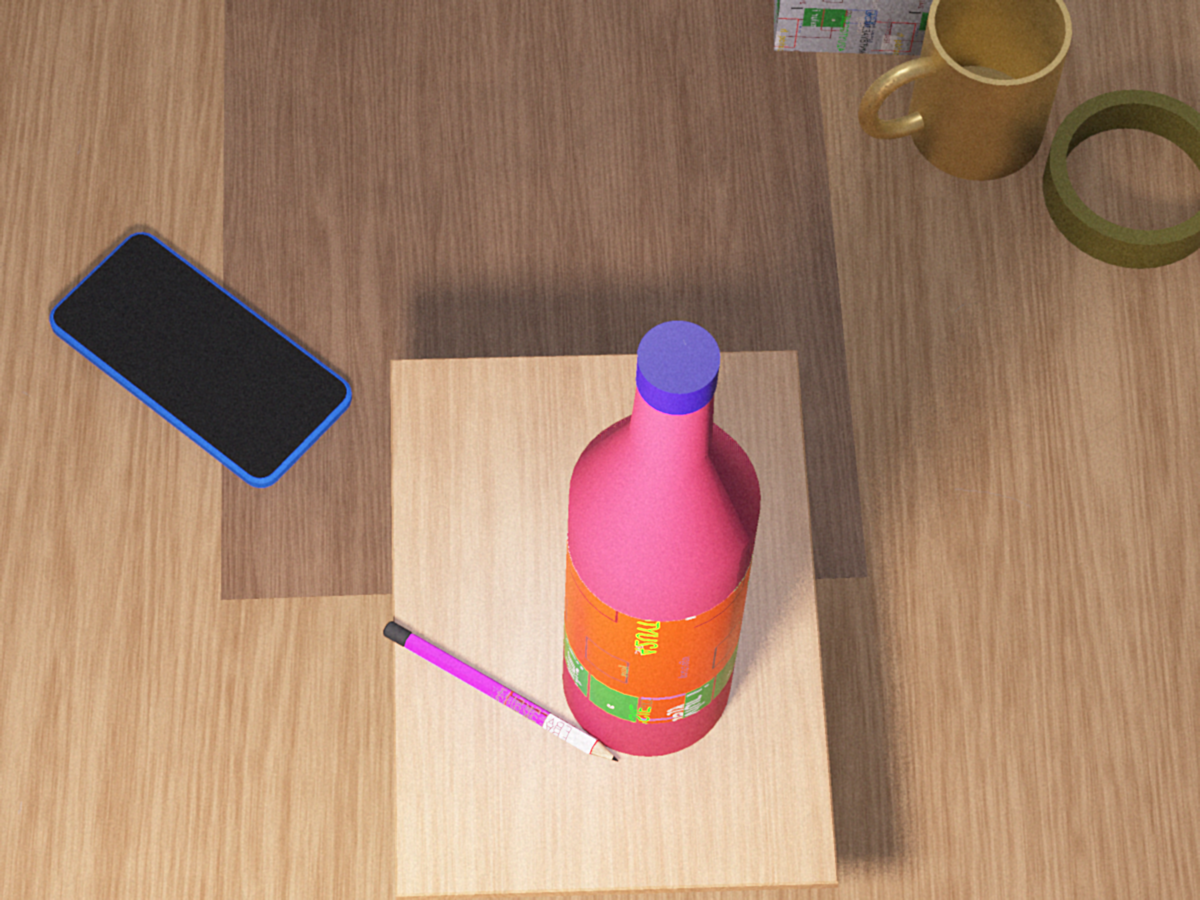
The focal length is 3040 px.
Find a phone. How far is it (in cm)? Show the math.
Pixel: (201, 359)
Endpoints: (157, 413), (243, 303)
Span in pixels = √((243 − 157)² + (413 − 303)²) = 140 px
Actual span ≈ 7.2 cm
Depth = focal length × actual span ÷ span in pixels = 3040 × 7.2 ÷ 140 = 156.3 cm
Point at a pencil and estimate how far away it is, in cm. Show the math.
Pixel: (496, 690)
Endpoints: (385, 626), (618, 760)
Span in pixels = √((618 − 385)² + (760 − 626)²) = 269 px
Actual span ≈ 12.1 cm
Depth = focal length × actual span ÷ span in pixels = 3040 × 12.1 ÷ 269 = 136.7 cm
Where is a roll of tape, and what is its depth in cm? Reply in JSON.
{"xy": [1094, 227], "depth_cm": 152.9}
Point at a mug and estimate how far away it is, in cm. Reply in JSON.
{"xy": [969, 105], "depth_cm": 151.1}
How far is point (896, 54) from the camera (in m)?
1.60
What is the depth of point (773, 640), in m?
1.38
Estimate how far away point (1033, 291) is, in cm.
154.0
